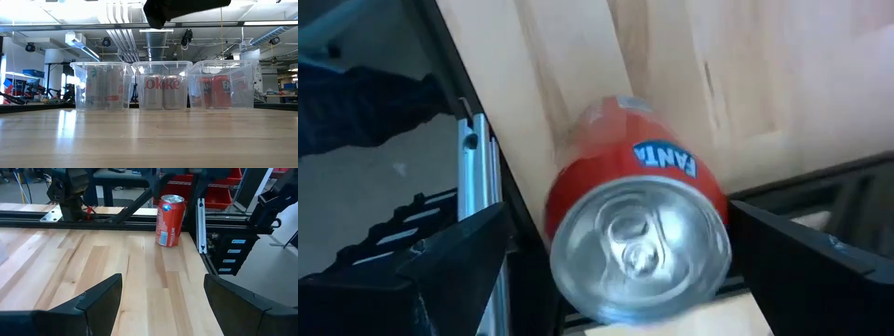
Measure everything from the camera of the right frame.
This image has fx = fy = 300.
Can you estimate how far the red soda can located at (637, 232) is from point (497, 65), in metres? Roughly is fine. Leave out the unit.
=> 0.15
Can you estimate how far point (790, 204) is from point (490, 66), in metres? Roughly is fine. Leave out the unit.
=> 0.22
Can you estimate how far point (525, 43) is from point (513, 77), in metres? Roughly is fine. Leave out the unit.
=> 0.02
Can you estimate how far point (678, 267) is from point (583, 15), in metres? Roughly is fine. Leave out the unit.
=> 0.15
Is it point (525, 43) or the red soda can located at (637, 232) that's farther from the camera?
=> point (525, 43)
